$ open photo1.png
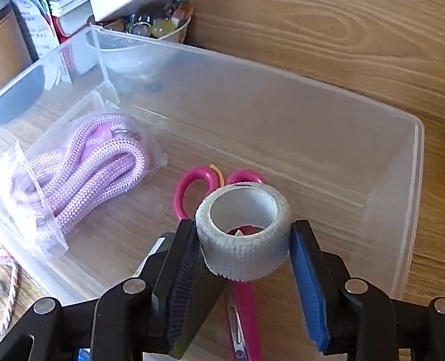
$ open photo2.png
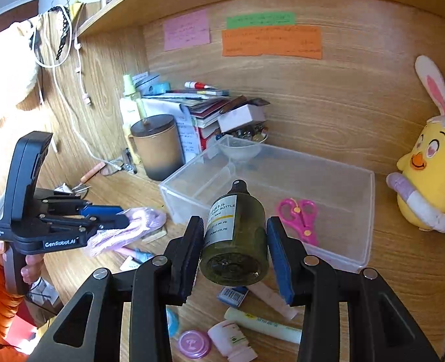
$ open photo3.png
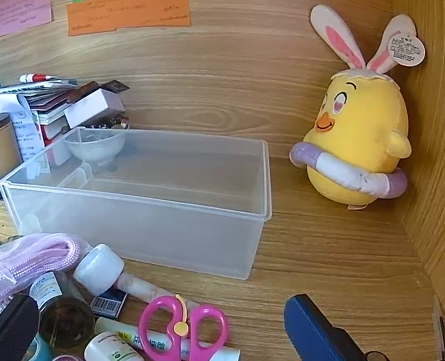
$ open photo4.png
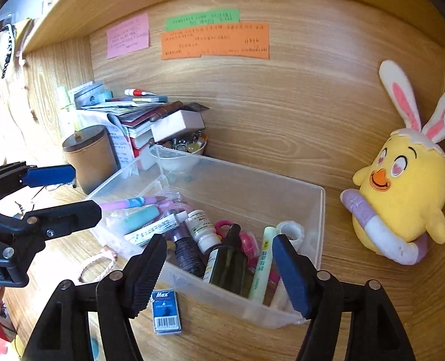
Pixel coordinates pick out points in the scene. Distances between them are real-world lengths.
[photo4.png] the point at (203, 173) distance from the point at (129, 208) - 11.5 cm.
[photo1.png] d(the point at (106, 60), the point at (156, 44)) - 7.3 cm.
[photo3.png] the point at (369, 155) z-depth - 29.9 cm.
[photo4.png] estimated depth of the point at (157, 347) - 12.3 cm.
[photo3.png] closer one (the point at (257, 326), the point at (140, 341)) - The point at (140, 341).
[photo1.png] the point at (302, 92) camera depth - 16.4 cm.
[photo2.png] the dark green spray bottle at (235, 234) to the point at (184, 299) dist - 4.4 cm.
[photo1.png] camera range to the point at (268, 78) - 16.8 cm.
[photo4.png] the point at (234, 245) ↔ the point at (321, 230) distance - 9.2 cm.
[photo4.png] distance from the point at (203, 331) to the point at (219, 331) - 1.7 cm.
